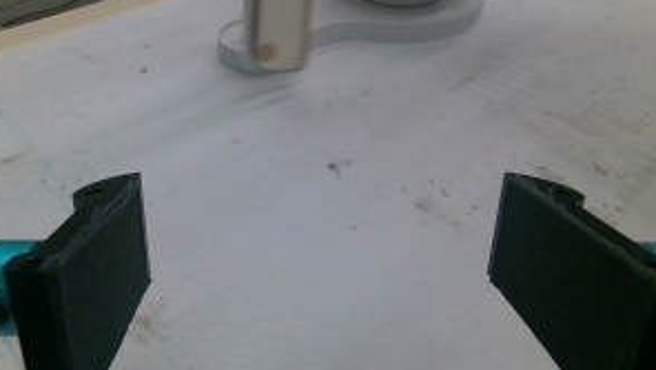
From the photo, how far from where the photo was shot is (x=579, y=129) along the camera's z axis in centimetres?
31.1

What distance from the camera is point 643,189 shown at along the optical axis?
273mm

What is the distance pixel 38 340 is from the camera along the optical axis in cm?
6.6

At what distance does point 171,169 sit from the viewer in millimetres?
253

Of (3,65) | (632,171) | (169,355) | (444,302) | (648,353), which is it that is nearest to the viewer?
(648,353)

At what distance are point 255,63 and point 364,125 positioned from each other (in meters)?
0.078

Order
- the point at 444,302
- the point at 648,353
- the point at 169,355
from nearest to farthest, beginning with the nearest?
1. the point at 648,353
2. the point at 169,355
3. the point at 444,302

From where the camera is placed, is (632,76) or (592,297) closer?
(592,297)

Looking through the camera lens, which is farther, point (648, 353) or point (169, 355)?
point (169, 355)

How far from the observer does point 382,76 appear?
34.0cm

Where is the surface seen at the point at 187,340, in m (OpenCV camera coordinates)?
(-0.055, 0.061, 0.183)

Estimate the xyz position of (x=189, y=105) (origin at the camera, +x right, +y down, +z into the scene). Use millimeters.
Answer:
(-88, -50, 297)

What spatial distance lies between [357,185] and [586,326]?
17.8cm

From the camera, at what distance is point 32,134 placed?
26.5 cm

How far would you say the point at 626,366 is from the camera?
0.075 m

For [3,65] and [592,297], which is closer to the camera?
[592,297]

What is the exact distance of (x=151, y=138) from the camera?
271mm

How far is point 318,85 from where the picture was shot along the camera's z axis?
0.326 m

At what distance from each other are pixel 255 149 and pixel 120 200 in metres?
0.186

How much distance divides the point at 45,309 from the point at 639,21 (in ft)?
1.676

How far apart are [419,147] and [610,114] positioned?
0.445ft

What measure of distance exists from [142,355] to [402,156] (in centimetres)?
17.2

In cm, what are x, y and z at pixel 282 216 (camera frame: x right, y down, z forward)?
(-2.3, 1.5, 23.6)
